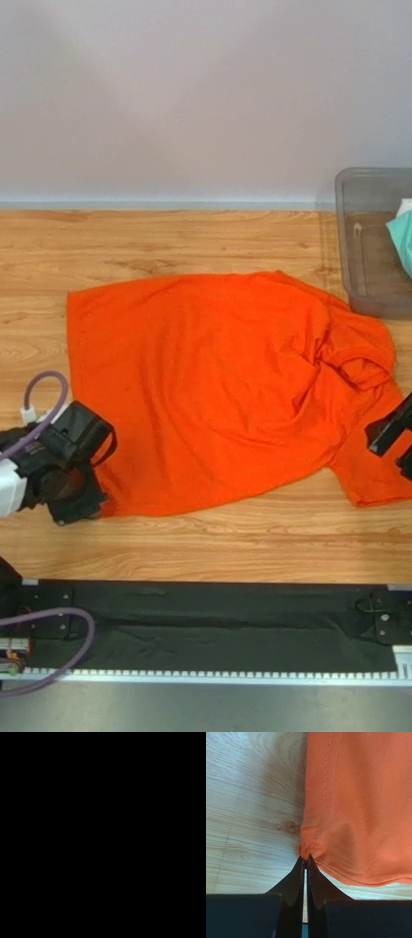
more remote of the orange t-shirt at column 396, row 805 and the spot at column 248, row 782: orange t-shirt at column 396, row 805
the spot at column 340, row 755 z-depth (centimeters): 11
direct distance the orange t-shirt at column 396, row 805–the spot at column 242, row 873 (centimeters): 13
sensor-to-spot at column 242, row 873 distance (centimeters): 15
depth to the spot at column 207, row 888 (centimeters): 16
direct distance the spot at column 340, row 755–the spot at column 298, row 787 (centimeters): 3
